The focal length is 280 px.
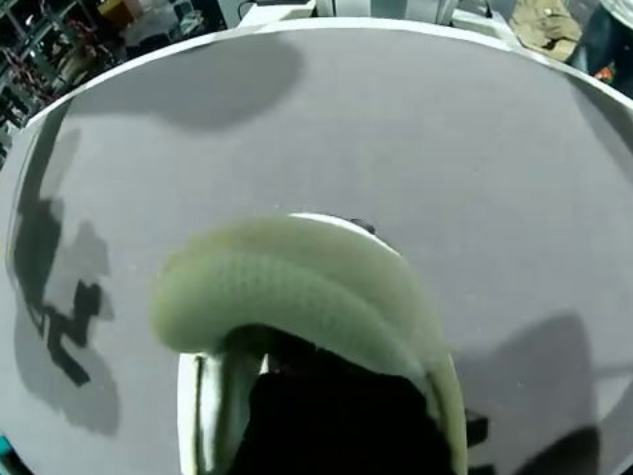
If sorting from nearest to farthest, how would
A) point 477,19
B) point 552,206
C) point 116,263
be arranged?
point 552,206 → point 116,263 → point 477,19

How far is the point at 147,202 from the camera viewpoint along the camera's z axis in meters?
0.185

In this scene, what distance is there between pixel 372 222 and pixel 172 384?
15.8 cm

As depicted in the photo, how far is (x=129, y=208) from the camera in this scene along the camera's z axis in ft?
0.612

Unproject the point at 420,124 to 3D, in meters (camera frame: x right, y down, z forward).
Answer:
(0.070, -0.079, 0.176)

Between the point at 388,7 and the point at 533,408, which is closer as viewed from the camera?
the point at 533,408

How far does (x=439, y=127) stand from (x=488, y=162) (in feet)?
0.138

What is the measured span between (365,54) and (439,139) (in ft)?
0.366

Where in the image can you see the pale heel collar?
(295, 294)

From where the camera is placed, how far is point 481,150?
16.4 cm

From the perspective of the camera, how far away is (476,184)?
0.156 metres

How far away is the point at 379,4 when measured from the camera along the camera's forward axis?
0.399 m

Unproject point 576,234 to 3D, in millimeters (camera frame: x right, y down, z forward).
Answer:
(180, -4, 135)

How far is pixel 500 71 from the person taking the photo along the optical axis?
19.1 cm

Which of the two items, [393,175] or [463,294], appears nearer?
[463,294]

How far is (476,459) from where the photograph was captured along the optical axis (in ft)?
0.337

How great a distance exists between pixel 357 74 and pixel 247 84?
9.3 cm

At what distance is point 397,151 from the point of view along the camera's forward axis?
17.0 cm
